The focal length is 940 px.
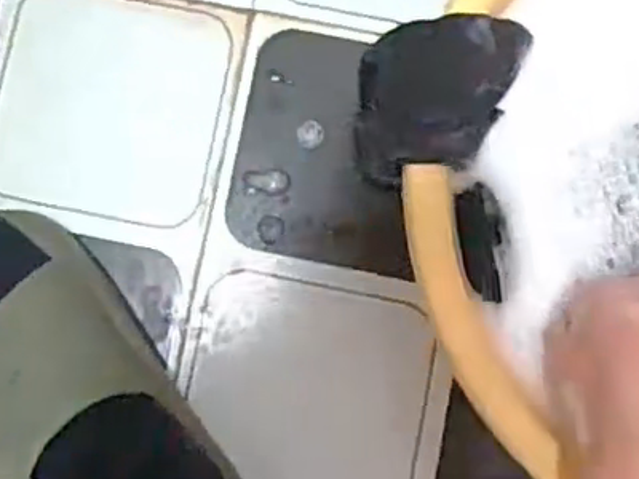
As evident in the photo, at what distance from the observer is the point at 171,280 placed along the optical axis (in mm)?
550

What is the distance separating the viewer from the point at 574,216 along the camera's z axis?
0.49 meters

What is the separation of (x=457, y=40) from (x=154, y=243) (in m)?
0.22

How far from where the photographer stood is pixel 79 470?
483 millimetres

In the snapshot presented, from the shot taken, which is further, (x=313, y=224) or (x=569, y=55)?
(x=313, y=224)

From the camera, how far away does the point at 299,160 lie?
1.840ft

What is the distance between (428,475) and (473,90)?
232 millimetres

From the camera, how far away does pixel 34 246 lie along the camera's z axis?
0.51 m

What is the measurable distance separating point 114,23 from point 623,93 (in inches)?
11.52

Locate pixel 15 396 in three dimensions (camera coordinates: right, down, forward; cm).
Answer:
(-14.9, 7.6, 46.3)

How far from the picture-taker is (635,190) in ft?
1.62

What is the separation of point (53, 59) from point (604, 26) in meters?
0.31

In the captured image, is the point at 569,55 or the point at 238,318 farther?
the point at 238,318

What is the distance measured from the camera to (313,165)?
56.2 cm

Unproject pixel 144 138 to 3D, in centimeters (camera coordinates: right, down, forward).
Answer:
(-10.4, -6.1, 55.2)

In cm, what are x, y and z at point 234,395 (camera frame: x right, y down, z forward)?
(-5.0, 8.8, 55.0)

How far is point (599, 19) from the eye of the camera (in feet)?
1.59

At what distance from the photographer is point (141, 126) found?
1.809ft

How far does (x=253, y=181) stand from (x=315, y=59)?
0.08 meters

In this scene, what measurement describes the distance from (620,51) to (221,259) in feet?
0.81
